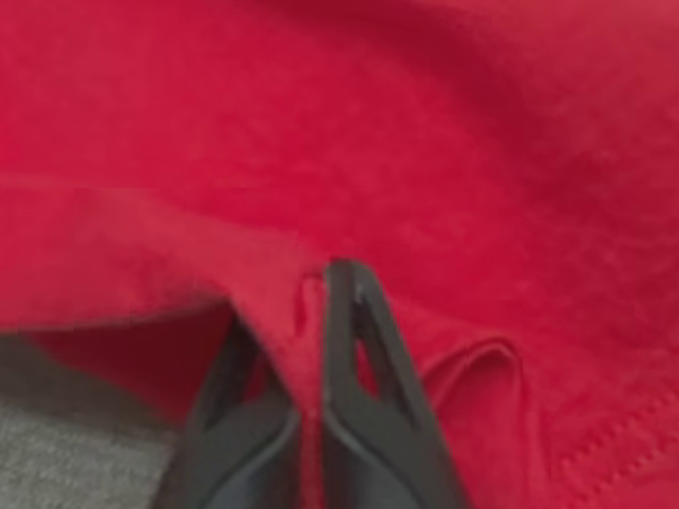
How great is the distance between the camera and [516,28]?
11.8 cm

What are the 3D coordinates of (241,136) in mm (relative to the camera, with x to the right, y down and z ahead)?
(-15, -19, 134)

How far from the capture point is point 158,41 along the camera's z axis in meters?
0.14

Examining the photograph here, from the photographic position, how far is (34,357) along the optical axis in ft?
0.39

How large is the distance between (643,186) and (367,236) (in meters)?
0.04

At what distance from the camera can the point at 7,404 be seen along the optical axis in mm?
116

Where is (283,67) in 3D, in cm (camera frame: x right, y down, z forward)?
(-0.9, -3.0, 13.5)

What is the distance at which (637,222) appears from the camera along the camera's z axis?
11.8cm

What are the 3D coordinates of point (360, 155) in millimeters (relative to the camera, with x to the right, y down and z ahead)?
(3, -15, 130)

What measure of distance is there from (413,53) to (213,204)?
1.47 inches

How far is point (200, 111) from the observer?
0.445 feet

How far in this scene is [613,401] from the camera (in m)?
0.12

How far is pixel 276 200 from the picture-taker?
0.13 meters

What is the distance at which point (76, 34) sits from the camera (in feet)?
0.47

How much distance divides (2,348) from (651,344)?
0.09 metres
